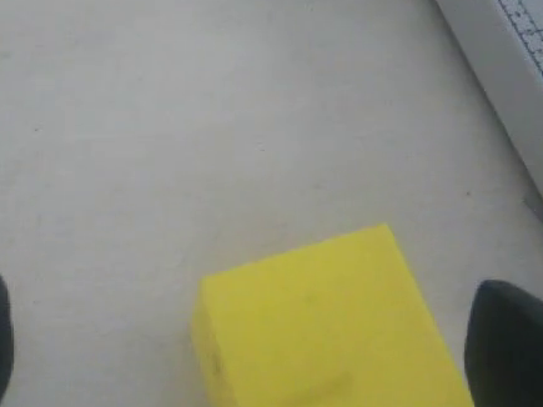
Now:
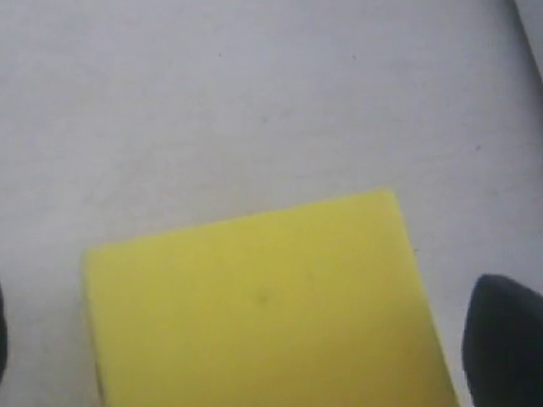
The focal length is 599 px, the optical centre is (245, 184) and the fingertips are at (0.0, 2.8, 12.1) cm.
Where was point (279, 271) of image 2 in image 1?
[318, 281]
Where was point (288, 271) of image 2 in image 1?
[324, 281]
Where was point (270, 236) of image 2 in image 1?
[309, 260]
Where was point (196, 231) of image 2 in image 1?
[264, 261]
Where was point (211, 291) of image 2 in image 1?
[277, 296]
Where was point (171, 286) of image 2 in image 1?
[253, 295]
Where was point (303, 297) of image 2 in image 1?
[335, 296]
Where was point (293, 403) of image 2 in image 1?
[338, 359]
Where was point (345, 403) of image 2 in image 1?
[371, 358]
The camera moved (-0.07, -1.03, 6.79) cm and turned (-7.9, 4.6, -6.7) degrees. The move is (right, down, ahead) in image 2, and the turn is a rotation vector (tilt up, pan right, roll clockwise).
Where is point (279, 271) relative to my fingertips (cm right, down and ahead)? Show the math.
Same point in image 1: (318, 281)
Lens distortion: small
With the camera's turn undone = (318, 281) rotated by (7.9, -4.6, 6.7) degrees = (262, 202)
Parallax in y = 202 - 271 = -69 px
Pixels from centre = 202 - 184 = 18 px
Depth = (focal length * move down - pixels from centre * move ahead) / parallax = (599 * (-1.03) - 18 * 6.79) / (-69) = (-616.97 - 122.22) / (-69) = -739.19 / (-69) = 10.7 cm
Right of the camera = (x - centre x) * depth / focal length = (279 - 245) * 10.7 / 599 = 0.6 cm
Down from the camera = (y - centre y) * depth / focal length = (271 - 184) * 10.7 / 599 = 1.6 cm
Offset = (right, down, depth) - fingertips = (0.6, 1.6, 10.7) - (0.0, 2.8, 12.1) = (0.6, -1.2, -1.4) cm
Would closing now pinch that exact spot? maybe
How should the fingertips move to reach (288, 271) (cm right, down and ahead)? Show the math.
Same point in image 1: (324, 281)
Lens distortion: small
With the camera's turn undone = (324, 281) rotated by (7.9, -4.6, 6.7) degrees = (268, 203)
Parallax in y = 203 - 271 = -68 px
Pixels from centre = 203 - 184 = 19 px
Depth = (focal length * move down - pixels from centre * move ahead) / parallax = (599 * (-1.03) - 19 * 6.79) / (-68) = (-616.97 - 129.01) / (-68) = -745.98 / (-68) = 11.0 cm
Right of the camera = (x - centre x) * depth / focal length = (288 - 245) * 11.0 / 599 = 0.8 cm
Down from the camera = (y - centre y) * depth / focal length = (271 - 184) * 11.0 / 599 = 1.6 cm
Offset = (right, down, depth) - fingertips = (0.8, 1.6, 11.0) - (0.0, 2.8, 12.1) = (0.8, -1.2, -1.1) cm
Would closing now pinch that exact spot? maybe
